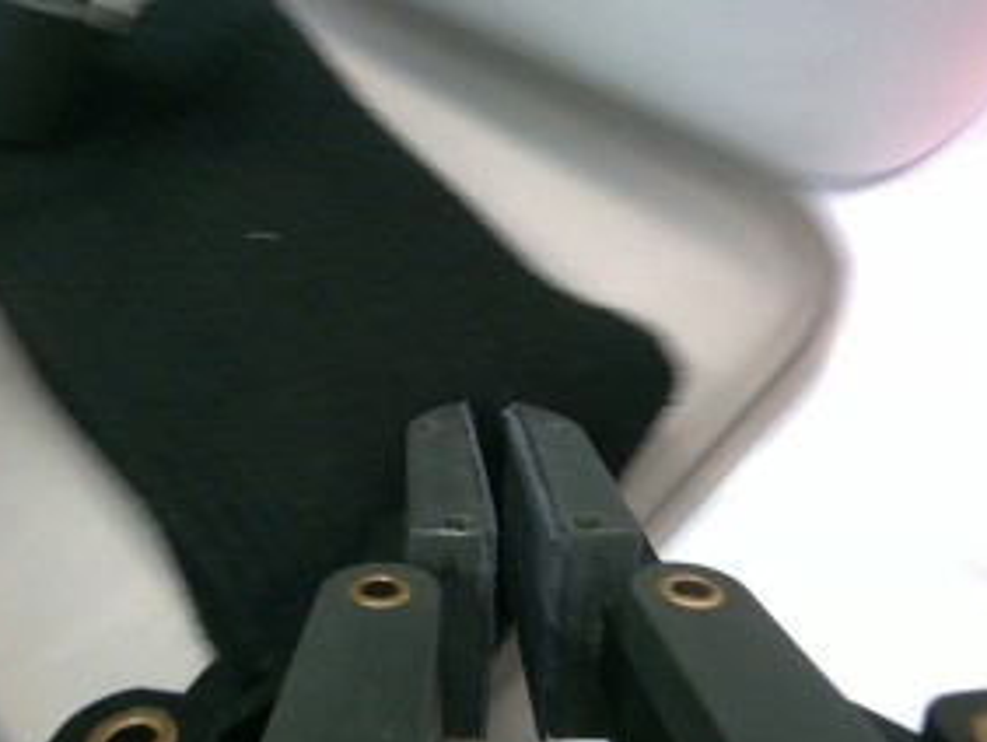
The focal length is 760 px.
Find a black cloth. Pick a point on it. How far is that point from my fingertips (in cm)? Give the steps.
Where the fingertips would meet: pixel (481, 478), depth: about 11.2 cm
Black cloth: pixel (260, 295), depth: about 12.7 cm
Forward = object depth - fingertip depth = 12.7 - 11.2 = 1.5 cm
Right of the fingertips: about -3.6 cm
Down from the fingertips: about -3.0 cm
Distance = sqrt(forward^2 + right^2 + down^2) = sqrt(1.5^2 + (-3.6)^2 + (-3.0)^2) = 4.9 cm
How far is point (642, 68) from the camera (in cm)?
16.4
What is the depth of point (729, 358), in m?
0.143
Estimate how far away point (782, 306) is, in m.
0.146
